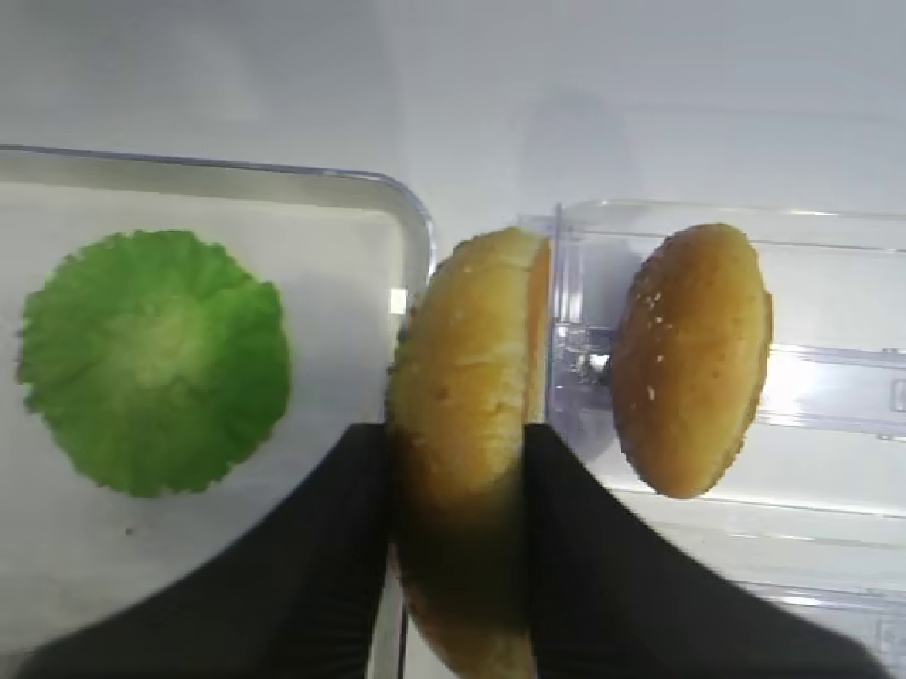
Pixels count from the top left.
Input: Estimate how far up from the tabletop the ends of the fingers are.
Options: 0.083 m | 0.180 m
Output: 0.180 m
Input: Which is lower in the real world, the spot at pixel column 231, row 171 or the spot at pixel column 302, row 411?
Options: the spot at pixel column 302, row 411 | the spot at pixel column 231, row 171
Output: the spot at pixel column 302, row 411
